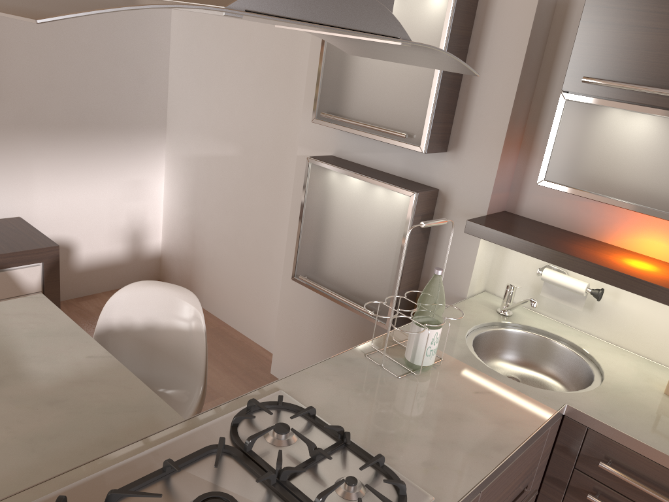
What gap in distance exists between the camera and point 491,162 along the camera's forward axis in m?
2.16

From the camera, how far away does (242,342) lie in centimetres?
355

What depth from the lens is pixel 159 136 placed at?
151 inches

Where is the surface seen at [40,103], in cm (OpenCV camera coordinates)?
(-163, -82, 322)

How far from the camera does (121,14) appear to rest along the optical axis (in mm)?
3382

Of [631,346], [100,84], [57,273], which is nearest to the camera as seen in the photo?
[631,346]

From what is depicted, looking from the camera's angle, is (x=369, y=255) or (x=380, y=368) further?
(x=369, y=255)

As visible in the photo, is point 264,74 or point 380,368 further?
point 264,74

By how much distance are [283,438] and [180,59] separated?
2.93 meters

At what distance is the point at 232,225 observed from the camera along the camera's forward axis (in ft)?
11.6

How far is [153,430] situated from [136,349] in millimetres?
731

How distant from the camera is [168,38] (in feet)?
12.0

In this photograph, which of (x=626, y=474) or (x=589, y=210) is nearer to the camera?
(x=626, y=474)

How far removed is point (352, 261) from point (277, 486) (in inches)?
54.7

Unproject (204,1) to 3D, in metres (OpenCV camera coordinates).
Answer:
(-0.14, -0.27, 0.62)

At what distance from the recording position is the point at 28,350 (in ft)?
5.93

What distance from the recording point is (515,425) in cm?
155

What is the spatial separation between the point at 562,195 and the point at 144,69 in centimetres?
265

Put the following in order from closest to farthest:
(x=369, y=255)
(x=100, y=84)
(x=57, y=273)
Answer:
1. (x=369, y=255)
2. (x=57, y=273)
3. (x=100, y=84)

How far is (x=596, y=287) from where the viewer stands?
2126mm

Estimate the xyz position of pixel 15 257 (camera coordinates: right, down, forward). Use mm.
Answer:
(-1574, 31, 2857)

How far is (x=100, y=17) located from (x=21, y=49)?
1.56 ft

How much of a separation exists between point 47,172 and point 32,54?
65cm
